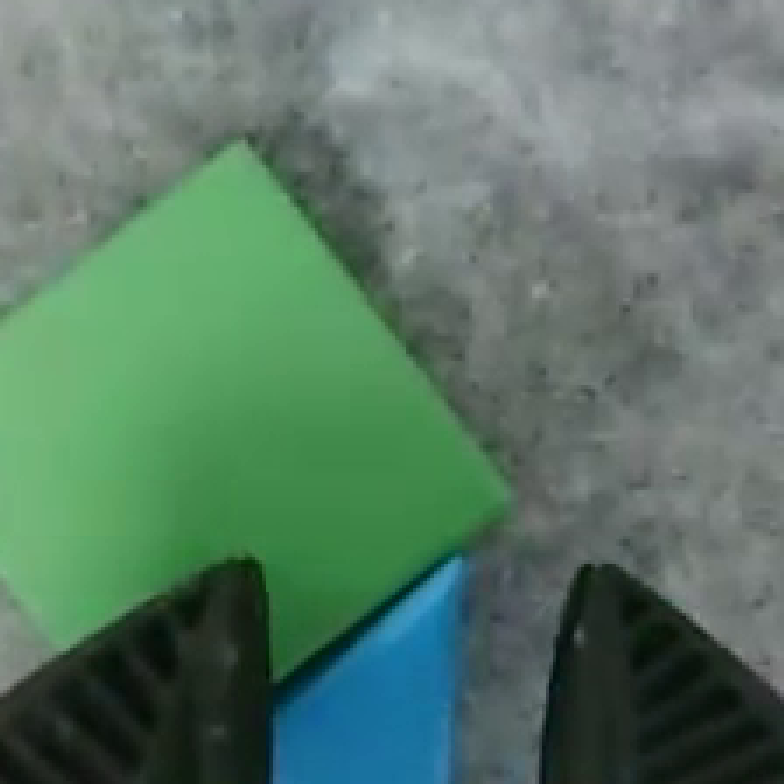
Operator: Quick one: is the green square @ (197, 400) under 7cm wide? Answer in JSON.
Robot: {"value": true}
